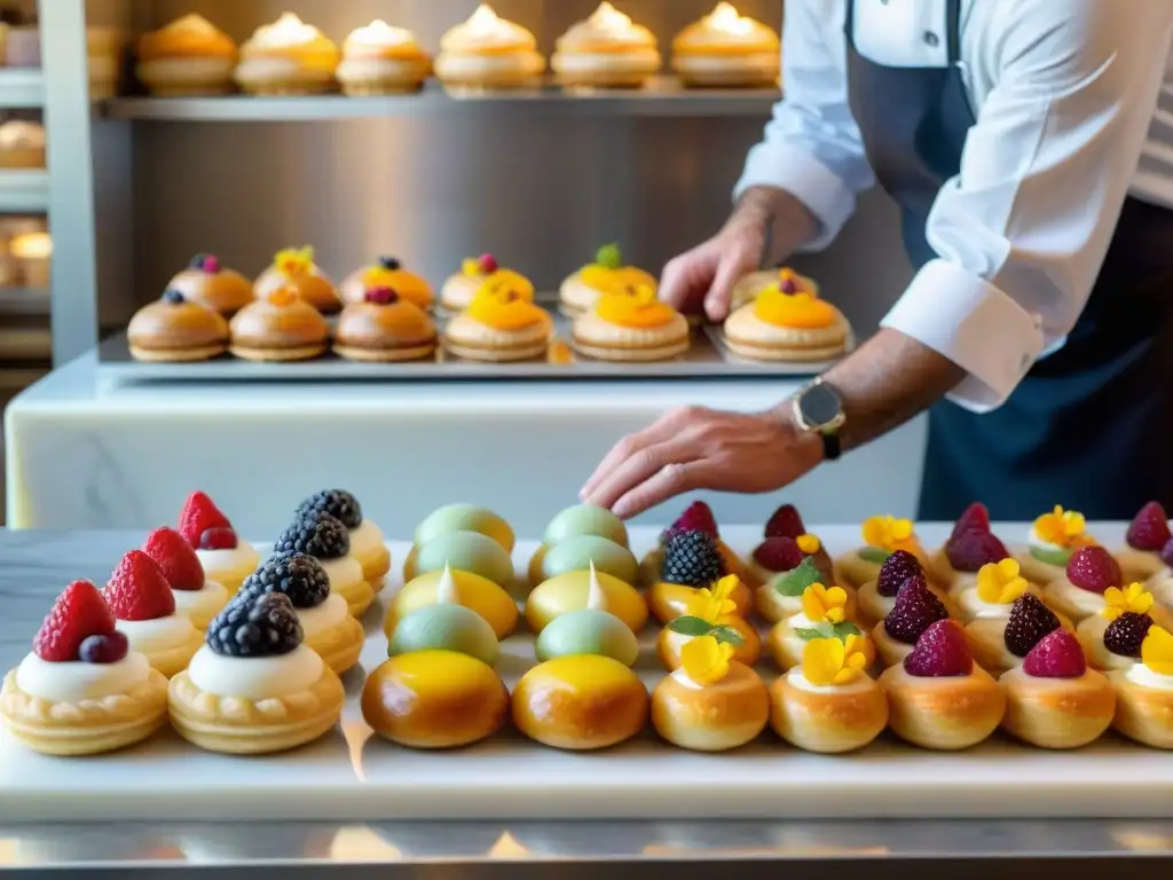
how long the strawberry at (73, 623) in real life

1.6 in

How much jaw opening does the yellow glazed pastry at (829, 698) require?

1.9 in

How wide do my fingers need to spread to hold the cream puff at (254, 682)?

2.8 in

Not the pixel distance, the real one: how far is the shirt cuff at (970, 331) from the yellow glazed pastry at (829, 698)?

17.0 in

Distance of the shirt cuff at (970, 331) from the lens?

55.3 in

